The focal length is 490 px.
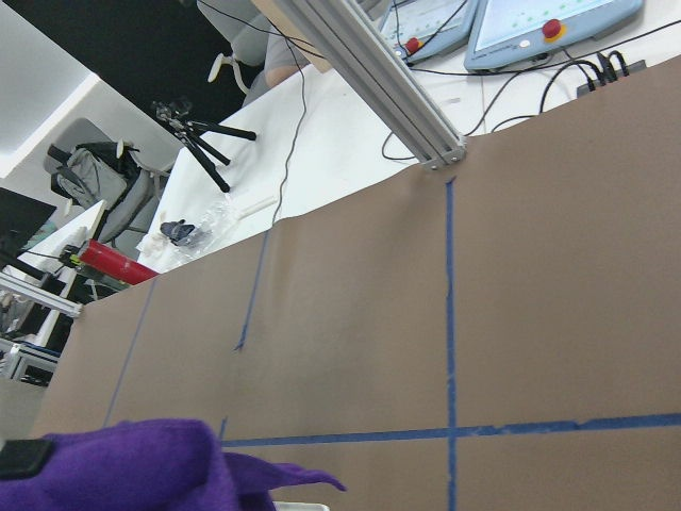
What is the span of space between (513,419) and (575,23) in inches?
25.34

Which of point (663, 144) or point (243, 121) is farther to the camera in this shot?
point (243, 121)

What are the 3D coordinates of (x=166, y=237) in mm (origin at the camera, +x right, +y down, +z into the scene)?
(-537, -49, 1508)

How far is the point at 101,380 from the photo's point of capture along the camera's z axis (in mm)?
1135

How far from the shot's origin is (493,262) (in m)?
0.594

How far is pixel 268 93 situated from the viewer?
1.548 meters

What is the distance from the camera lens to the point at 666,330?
1.446 ft

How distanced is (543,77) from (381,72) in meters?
0.378

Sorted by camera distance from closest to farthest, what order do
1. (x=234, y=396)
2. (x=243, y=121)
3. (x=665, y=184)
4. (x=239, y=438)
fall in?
1. (x=665, y=184)
2. (x=239, y=438)
3. (x=234, y=396)
4. (x=243, y=121)

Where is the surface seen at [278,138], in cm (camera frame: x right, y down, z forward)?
(-17.5, -31.7, 135.6)

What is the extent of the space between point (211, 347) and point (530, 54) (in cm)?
75.7

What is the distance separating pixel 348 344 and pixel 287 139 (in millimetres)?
782

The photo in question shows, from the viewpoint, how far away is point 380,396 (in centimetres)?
61.1

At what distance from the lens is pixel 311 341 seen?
2.425 feet

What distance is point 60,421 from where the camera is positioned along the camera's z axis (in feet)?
3.858

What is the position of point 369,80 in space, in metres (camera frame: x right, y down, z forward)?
(0.034, -0.213, 0.603)

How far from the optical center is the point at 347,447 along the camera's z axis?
0.607 meters

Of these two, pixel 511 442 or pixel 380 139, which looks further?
pixel 380 139

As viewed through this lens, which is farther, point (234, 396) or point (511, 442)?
point (234, 396)

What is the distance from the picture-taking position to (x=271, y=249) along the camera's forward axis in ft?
3.034

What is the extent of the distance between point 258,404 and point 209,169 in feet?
2.718

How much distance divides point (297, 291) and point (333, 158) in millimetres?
426

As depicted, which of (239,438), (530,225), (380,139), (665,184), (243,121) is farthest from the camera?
(243,121)
